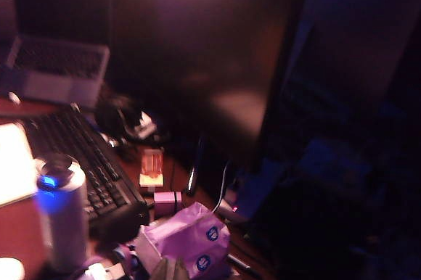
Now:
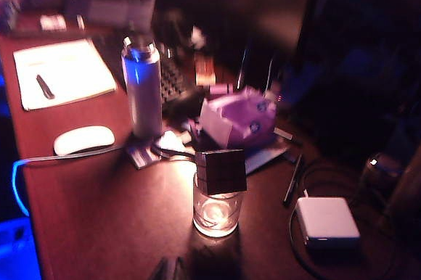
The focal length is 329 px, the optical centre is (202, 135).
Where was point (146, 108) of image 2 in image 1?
[64, 240]
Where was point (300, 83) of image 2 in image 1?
[258, 187]
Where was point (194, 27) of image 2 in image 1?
[144, 113]
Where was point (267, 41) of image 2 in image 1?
[220, 146]
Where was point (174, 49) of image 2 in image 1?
[118, 139]
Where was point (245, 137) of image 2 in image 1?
[192, 277]
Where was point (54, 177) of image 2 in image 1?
out of view
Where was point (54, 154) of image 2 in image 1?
out of view
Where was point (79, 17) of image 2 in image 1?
[12, 94]
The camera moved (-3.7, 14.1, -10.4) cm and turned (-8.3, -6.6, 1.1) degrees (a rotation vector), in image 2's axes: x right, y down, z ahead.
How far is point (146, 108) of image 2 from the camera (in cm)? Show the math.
Match in image 1: (64, 240)
Lens distortion: small
Without the rotation = (64, 240) rotated by (8.3, 6.6, -1.1) degrees = (112, 188)
Shift in y = 188 - 108 = 80 px
Pixels from centre = 188 - 135 = 53 px
Depth = (focal length * move down - pixels from centre * move ahead) / shift = (329 * 14.1 - 53 * (-10.4)) / 80 = (4638.9 - (-551.2)) / 80 = 5190.1 / 80 = 64.9 cm
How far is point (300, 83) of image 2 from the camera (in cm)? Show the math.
Match in image 1: (258, 187)
Lens distortion: small
Without the rotation = (258, 187) rotated by (8.3, 6.6, -1.1) degrees = (298, 138)
Shift in y = 138 - 83 = 55 px
Pixels from centre = 138 - 135 = 3 px
Depth = (focal length * move down - pixels from centre * move ahead) / shift = (329 * 14.1 - 3 * (-10.4)) / 55 = (4638.9 - (-31.2)) / 55 = 4670.1 / 55 = 84.9 cm
